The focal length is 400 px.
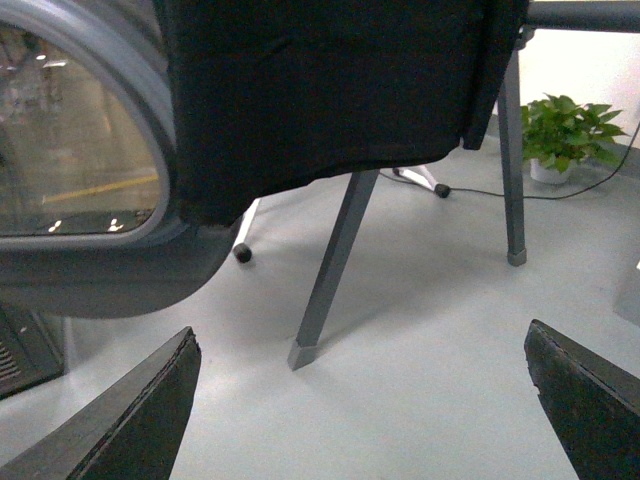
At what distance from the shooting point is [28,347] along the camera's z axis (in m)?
0.790

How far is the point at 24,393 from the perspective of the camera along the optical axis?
2.605 ft

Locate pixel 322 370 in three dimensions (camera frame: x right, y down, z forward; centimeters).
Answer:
(0.4, 25.5, 81.0)

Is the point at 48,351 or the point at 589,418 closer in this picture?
the point at 589,418

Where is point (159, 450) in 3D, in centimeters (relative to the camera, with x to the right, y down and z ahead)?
(-3.3, 4.2, 8.1)

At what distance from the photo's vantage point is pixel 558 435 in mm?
89

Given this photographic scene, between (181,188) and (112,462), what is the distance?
273 mm

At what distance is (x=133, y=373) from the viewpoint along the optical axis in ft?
0.256

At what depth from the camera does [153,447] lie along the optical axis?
0.255 ft

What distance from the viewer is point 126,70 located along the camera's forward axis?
0.281 m

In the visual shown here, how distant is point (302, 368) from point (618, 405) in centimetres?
77.9

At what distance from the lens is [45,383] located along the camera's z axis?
80.0cm

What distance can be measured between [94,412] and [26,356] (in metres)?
0.914

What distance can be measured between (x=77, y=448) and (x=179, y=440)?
1.10 inches

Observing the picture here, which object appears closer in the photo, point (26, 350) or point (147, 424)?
point (147, 424)

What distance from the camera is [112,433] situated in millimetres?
66
